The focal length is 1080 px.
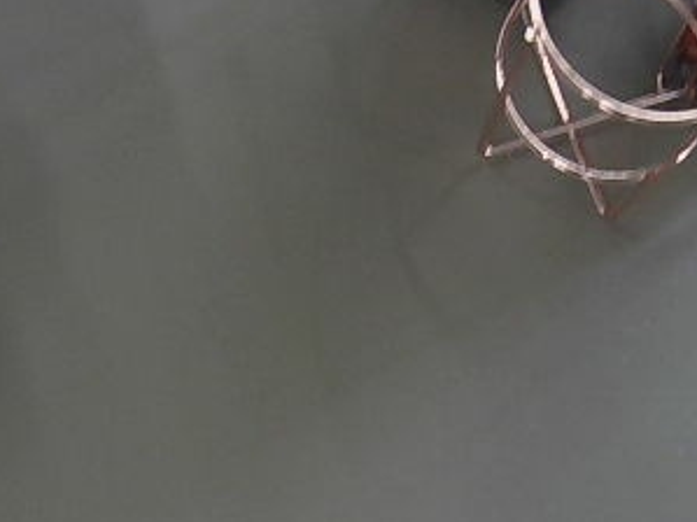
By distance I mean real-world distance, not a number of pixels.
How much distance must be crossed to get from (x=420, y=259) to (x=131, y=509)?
15.0cm

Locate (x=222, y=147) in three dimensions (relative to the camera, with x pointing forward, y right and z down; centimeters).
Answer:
(45.3, -5.1, -4.6)

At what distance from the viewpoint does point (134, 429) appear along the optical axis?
422 mm

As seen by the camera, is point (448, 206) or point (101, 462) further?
point (448, 206)

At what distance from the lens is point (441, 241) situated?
44.9cm

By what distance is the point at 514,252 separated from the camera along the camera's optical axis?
17.70 inches

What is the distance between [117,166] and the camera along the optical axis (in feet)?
1.470

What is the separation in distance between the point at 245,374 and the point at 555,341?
0.416 feet

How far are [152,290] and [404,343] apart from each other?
0.102 m

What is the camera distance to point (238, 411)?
0.426 metres

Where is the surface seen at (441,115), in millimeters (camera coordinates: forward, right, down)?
(462, 40, -62)

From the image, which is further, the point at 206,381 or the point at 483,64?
the point at 483,64

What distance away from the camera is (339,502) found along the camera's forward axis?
420mm

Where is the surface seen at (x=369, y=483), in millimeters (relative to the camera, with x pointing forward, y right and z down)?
(422, 8, 87)

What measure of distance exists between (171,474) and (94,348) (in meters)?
0.058

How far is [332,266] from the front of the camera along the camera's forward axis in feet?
1.455

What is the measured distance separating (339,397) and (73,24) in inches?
7.42

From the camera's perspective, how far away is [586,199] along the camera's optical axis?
457 mm

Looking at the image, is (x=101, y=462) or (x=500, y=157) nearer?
(x=101, y=462)

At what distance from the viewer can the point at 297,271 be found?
44.2 cm

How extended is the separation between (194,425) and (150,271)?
64 mm
